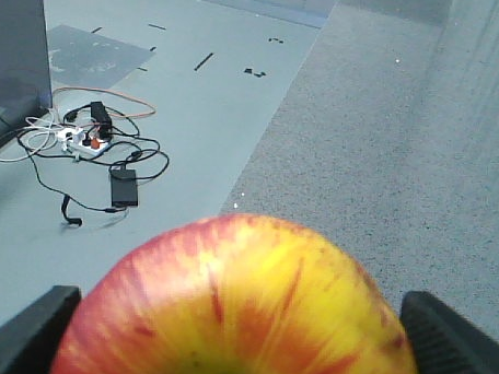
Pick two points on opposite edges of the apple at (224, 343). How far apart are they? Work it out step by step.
Actual size ≈ 6.5 cm
Edges: (60, 343), (408, 343)
Size in pixels = 408 - 60 = 348 px
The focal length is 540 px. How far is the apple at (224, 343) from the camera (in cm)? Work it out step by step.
Depth = focal length * actual size / size in pixels = 540 * 6.5 / 348 = 10.1 cm
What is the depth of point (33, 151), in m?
2.263
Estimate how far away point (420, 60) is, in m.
1.347
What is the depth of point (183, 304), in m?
0.095
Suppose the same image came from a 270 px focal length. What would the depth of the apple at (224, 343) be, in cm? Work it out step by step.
Depth = focal length * actual size / size in pixels = 270 * 6.5 / 348 = 5.0 cm
